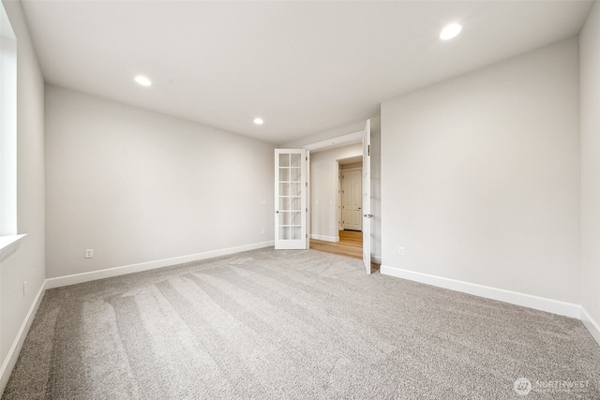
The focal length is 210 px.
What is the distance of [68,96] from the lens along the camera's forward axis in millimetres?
2779

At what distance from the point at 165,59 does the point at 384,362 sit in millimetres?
3311

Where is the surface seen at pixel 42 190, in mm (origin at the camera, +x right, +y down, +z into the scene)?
(-2962, -108, 2447)

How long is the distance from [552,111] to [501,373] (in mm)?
2380

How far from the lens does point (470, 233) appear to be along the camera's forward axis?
247 cm

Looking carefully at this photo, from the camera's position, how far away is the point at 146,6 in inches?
63.6

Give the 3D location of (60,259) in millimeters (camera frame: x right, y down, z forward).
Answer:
(-3056, 754, 2713)

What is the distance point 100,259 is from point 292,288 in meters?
2.73

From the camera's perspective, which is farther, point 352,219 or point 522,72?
point 352,219

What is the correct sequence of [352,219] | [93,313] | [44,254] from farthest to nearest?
[352,219] > [44,254] > [93,313]

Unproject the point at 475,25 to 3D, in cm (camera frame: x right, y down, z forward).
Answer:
(149, -148, 180)

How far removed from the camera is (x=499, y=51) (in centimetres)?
213

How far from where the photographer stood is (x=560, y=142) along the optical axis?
6.60ft

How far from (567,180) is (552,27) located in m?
1.35

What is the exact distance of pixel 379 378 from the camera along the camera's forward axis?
1280 millimetres

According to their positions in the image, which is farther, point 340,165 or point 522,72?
point 340,165

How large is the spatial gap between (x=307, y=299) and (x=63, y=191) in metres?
3.37

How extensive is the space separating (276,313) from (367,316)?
87cm

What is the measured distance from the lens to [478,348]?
61.3 inches

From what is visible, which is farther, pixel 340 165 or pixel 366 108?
pixel 340 165

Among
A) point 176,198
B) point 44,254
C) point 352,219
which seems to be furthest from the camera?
point 352,219

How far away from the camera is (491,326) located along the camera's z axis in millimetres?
1826

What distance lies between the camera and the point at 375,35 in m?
1.90
